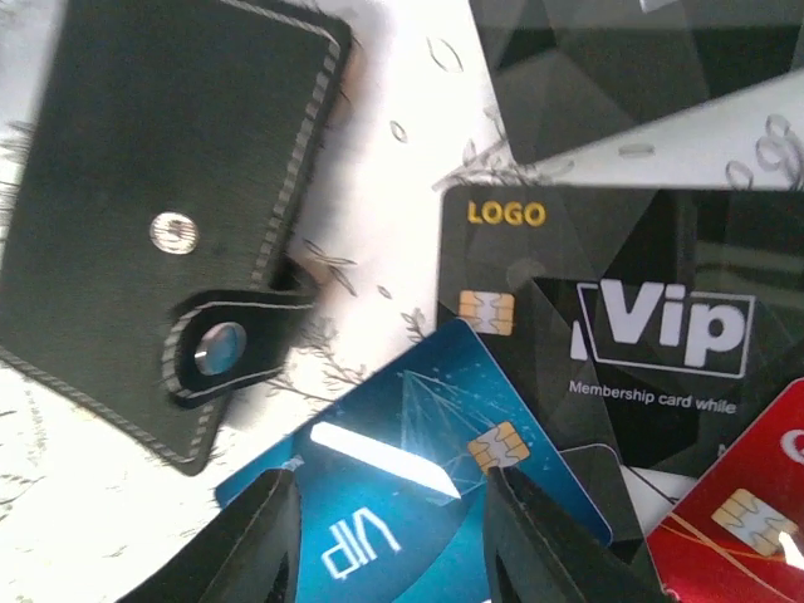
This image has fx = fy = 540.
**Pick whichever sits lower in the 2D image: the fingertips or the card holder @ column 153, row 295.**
The fingertips are lower in the 2D image.

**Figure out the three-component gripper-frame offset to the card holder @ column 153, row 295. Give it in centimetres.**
Estimate: 5.6 cm to the left, 2.1 cm up and 3.8 cm forward.

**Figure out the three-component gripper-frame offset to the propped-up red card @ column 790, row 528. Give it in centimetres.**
Estimate: 6.9 cm to the right, 0.4 cm down and 0.1 cm back.

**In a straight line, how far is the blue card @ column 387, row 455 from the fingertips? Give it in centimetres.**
2.7 cm, roughly.

